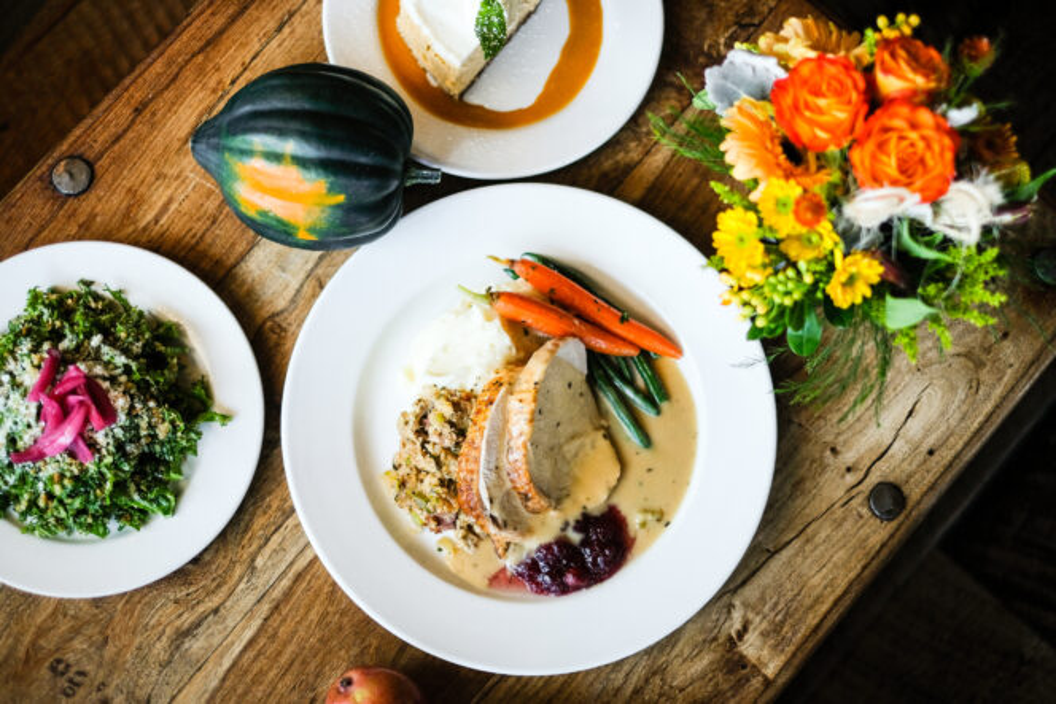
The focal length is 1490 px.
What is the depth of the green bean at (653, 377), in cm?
94.9
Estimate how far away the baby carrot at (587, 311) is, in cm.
94.0
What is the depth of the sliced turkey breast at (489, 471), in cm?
91.7
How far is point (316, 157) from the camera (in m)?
0.876
